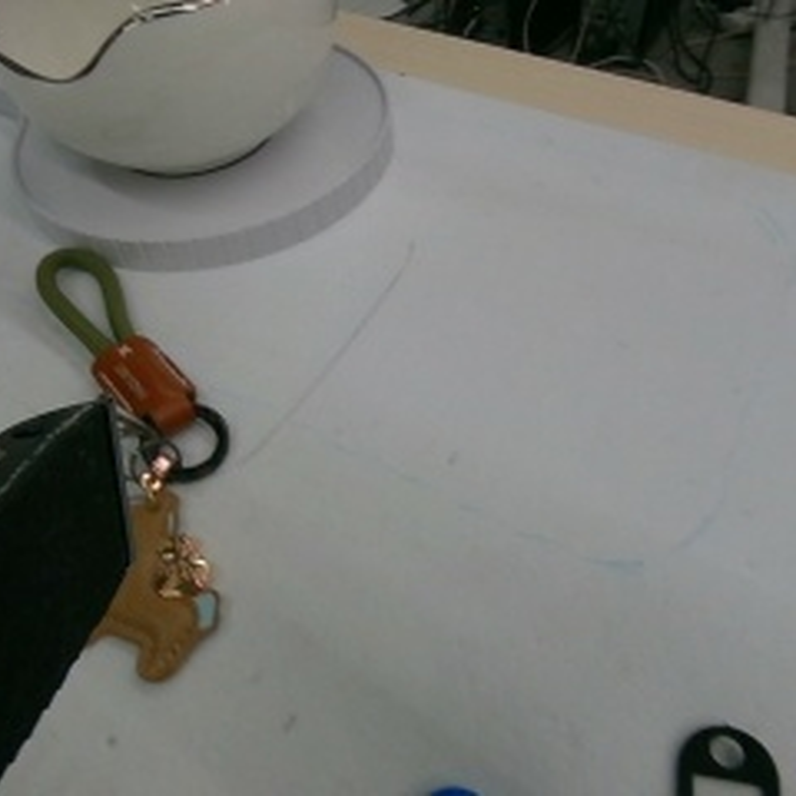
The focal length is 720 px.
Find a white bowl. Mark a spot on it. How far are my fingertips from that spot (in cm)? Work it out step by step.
Where the fingertips would meet: pixel (448, 438), depth ≈ 11.2 cm
White bowl: pixel (160, 87), depth ≈ 23.8 cm
Ahead = object depth - fingertip depth = 23.8 - 11.2 = 12.6 cm
Right of the fingertips ≈ -8.5 cm
Down from the fingertips ≈ -10.9 cm
Distance = √(ahead² + right² + down²) = √(12.6² + (-8.5)² + (-10.9)²) = 18.7 cm
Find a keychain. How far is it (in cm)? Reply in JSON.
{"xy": [164, 608], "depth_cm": 19.3}
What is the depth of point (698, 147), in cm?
34.0
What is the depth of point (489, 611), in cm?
19.4
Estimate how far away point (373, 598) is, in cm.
19.8
